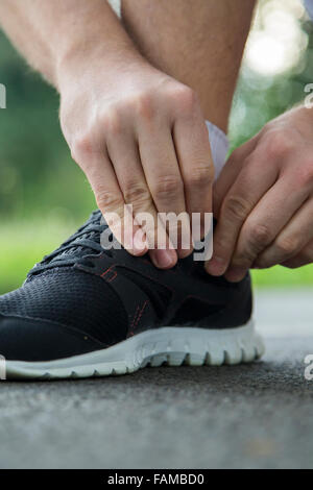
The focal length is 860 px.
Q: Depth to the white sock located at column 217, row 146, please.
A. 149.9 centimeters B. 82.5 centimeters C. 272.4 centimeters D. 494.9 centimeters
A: B
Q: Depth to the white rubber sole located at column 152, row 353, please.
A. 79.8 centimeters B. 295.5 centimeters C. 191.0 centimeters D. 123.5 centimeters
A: A
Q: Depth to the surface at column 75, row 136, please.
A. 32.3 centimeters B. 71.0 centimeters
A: B
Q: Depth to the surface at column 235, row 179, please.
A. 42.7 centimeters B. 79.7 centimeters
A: B
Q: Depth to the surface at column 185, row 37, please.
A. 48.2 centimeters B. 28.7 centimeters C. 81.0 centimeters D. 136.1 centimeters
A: C
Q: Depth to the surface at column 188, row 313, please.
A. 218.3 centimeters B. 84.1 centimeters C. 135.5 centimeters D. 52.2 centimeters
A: B
